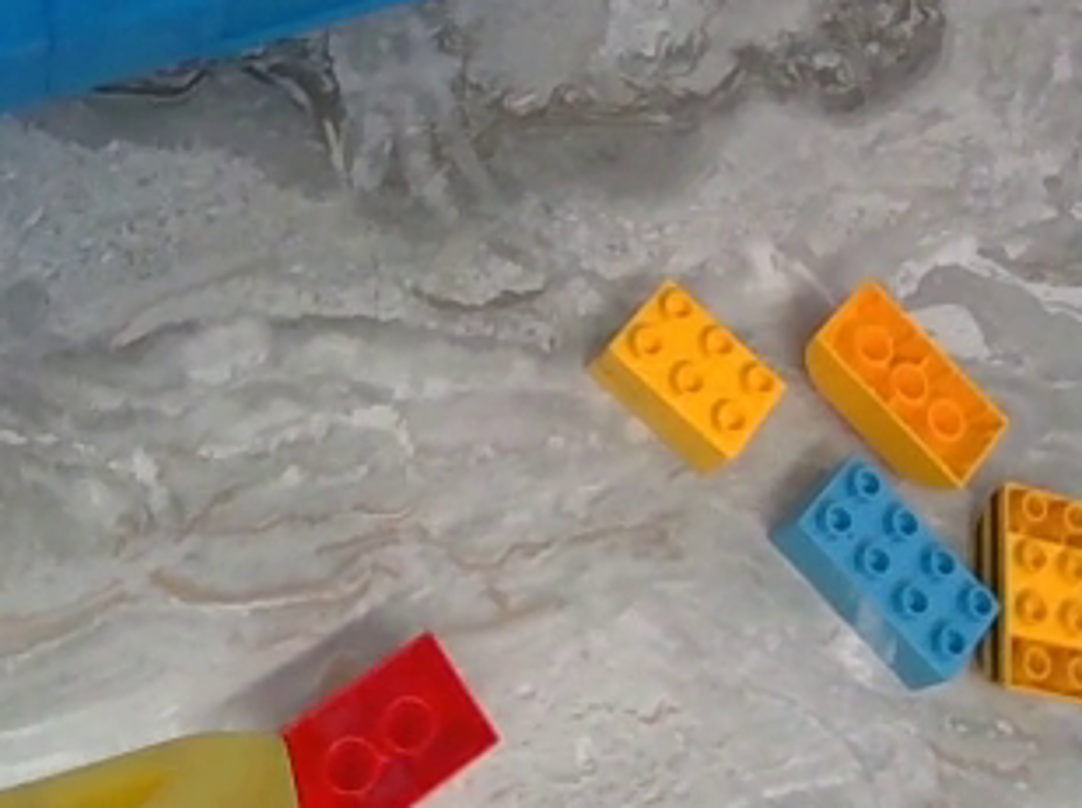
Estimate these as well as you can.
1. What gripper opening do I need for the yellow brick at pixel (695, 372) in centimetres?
about 4.9 cm
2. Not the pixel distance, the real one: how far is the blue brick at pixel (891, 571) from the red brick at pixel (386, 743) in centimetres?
about 15.3 cm
